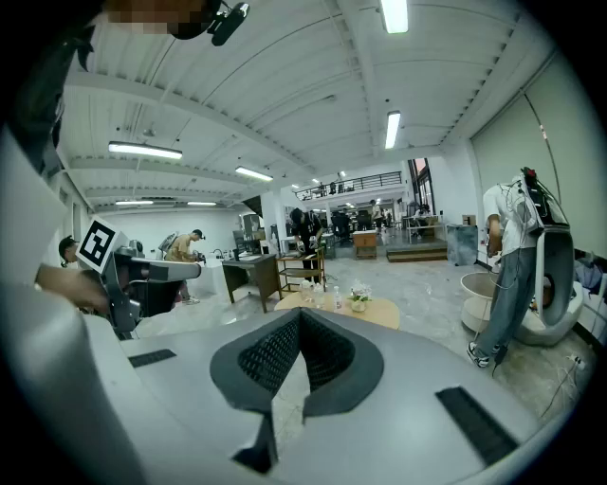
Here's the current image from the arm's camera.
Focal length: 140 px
Need depth of the table at (371, 310) from the camera. Measure in m. No need to be exact. Digits only.
0.9
If you stretched a string from the table at (371, 310) straight to the surface at (337, 293), how long would it be? Measure in m. No need to be exact. Digits only.
0.3
I want to know how far the surface at (230, 180) is from the surface at (317, 257). Measure in m. No need to be exact. Digits only.
3.5
Less than 4.3m between the lens and the surface at (274, 304)? Yes or no?
yes
How much distance separates the camera from the surface at (328, 134)? Measure in m. No need to be exact. Digits only.
2.4
Work out how far the surface at (274, 304) is from the surface at (328, 134). Measure in m. No need to be exact. Digits only.
3.2
Estimate the distance that separates the surface at (214, 291) and the surface at (340, 123). Measure in m. No need to be exact. Digits only.
4.1
is the surface at (337, 293) closer than 0.41m to the camera
Yes or no?
no
